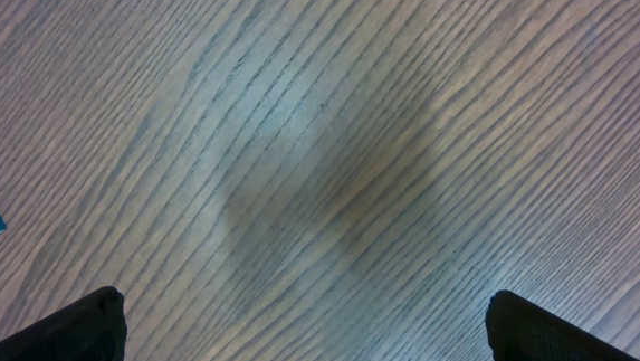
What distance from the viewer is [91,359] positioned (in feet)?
0.26

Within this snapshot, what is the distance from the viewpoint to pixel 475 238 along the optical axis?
21.9cm

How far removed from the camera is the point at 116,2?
0.20 meters

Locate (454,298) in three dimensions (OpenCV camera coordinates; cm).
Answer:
(8.2, 7.2, 22.3)

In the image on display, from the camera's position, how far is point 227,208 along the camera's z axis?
0.712 feet

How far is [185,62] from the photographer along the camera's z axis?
0.679 ft

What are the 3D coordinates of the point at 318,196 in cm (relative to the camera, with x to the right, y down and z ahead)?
(-0.1, 0.9, 21.6)

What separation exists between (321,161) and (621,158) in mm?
176

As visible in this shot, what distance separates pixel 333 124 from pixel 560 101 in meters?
0.13

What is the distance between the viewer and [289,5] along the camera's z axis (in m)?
0.20

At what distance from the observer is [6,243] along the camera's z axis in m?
0.22

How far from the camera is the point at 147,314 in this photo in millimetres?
226

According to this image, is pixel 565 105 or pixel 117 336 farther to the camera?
pixel 565 105

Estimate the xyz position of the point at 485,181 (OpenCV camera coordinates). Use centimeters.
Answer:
(9.7, 0.1, 21.5)

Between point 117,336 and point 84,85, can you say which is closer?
point 117,336

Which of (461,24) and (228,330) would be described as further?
(228,330)

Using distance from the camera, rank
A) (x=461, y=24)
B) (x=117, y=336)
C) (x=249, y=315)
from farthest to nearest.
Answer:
(x=249, y=315) > (x=461, y=24) > (x=117, y=336)

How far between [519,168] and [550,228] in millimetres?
41

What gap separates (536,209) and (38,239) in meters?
0.30

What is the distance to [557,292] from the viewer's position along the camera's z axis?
0.731 feet

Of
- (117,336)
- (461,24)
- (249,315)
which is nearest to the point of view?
(117,336)

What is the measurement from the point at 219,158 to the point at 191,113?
0.03m

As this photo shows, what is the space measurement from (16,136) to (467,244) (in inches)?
10.99
